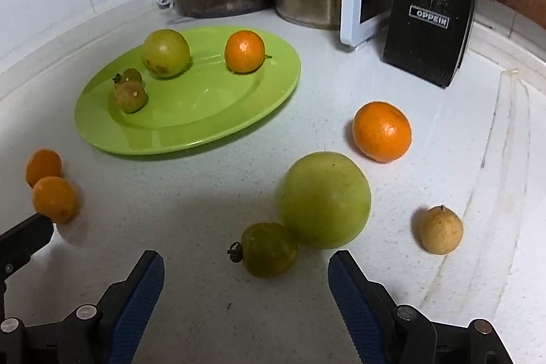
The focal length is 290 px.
> Answer up or down. In the frame, which way is the plate at [195, 125] from the small tan fruit at [440, 229]?
Options: up | down
up
> what's the camera-frame offset from the small tan fruit at [440, 229] to the small green tomato at [269, 249] (left/right, up/down, forward/back)?
Options: 91 millimetres left, then 6 millimetres down, then 4 millimetres forward | 91 millimetres right, then 6 millimetres down, then 4 millimetres forward
91 millimetres left, then 6 millimetres down, then 4 millimetres forward
> What horizontal direction, left or right, takes the big green apple at [324, 200] to the small tan fruit at [440, 229] in this picture?
Options: left | right
right
> Seen from the wrist camera, is moving the plate at [195, 125] toward the big green apple at [324, 200] a move to the right or to the left?
Options: right | left
right
> Going by the picture alone, is the big green apple at [324, 200] up or down from the plate at [195, 125]? One word.
Options: down | up
down
> What is the depth of the big green apple at [324, 200] relative to the plate at [195, 125], as seen from the camera: closer or farther?
Options: closer | farther
closer
> In terms of width, is the small green tomato at [269, 249] smaller than 12 millimetres?
Options: Yes | No
No
